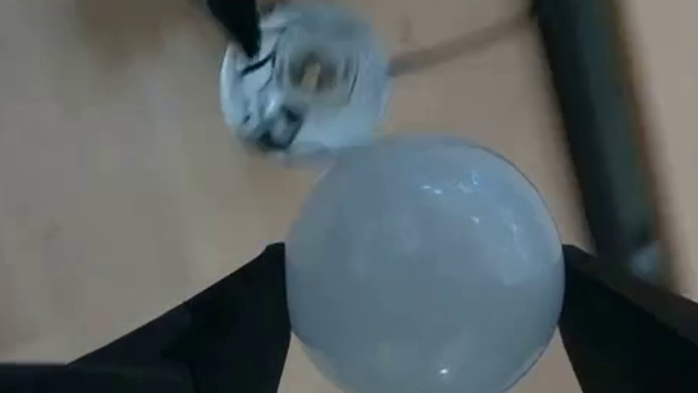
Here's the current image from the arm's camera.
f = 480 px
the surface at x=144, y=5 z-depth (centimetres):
27
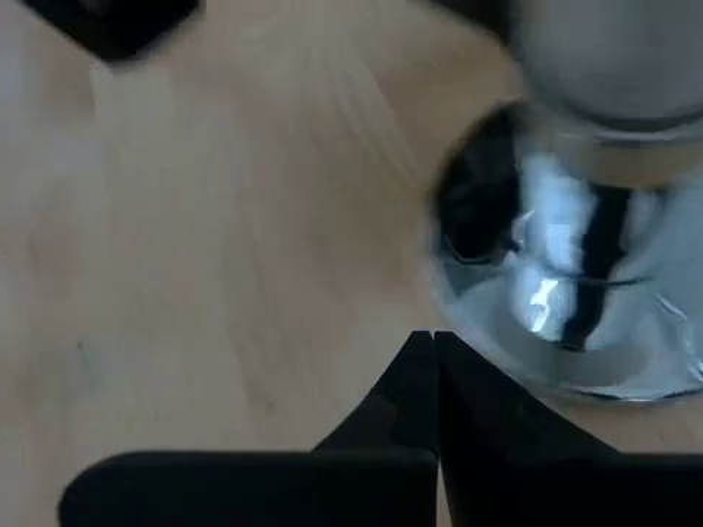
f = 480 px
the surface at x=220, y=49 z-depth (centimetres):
22
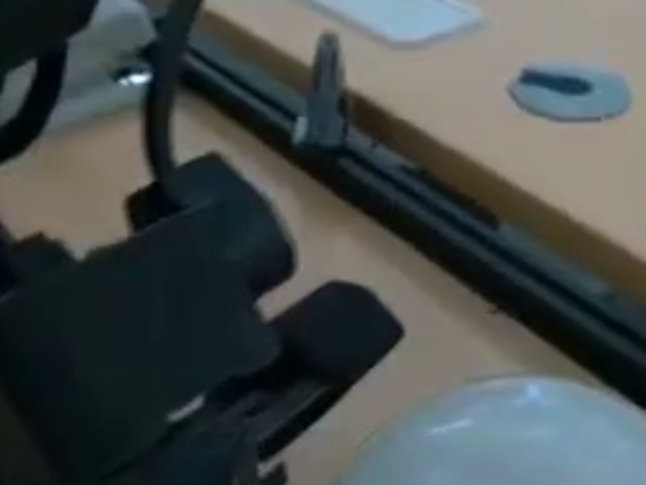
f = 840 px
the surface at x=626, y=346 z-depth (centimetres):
30
